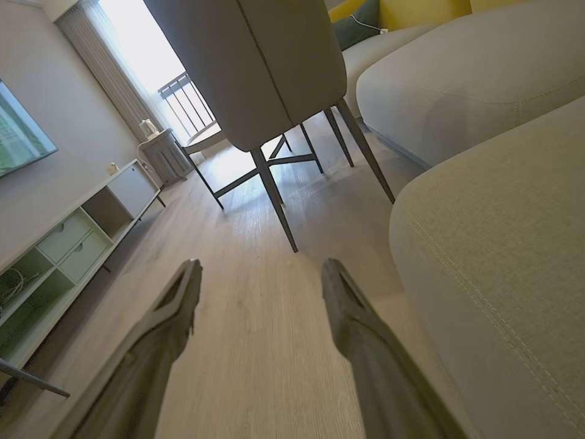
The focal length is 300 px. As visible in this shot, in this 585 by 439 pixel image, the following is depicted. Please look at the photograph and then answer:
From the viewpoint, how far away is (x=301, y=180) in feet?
5.348

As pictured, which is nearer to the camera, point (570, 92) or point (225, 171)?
point (570, 92)

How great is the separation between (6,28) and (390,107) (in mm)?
3316

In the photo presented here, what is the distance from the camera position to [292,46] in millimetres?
788

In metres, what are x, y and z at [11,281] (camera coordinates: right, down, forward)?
(-1.539, 0.345, 1.469)

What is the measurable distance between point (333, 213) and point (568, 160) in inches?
34.70

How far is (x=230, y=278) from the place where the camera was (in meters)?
1.186

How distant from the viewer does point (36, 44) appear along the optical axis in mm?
2529

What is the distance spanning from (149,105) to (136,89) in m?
0.209

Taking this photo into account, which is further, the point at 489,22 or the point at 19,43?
the point at 19,43

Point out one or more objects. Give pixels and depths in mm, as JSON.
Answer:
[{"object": "low TV cabinet", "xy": [71, 244], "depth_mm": 1598}]

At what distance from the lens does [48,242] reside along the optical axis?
1.484 metres

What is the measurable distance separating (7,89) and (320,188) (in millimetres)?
2490

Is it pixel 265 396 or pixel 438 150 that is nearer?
pixel 265 396

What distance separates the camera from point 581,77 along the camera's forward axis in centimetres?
51.9

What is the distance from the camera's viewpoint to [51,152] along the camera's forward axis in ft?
6.896

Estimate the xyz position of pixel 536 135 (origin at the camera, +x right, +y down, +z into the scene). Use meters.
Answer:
(0.307, -0.106, 0.407)

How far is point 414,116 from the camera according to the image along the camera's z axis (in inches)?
35.74
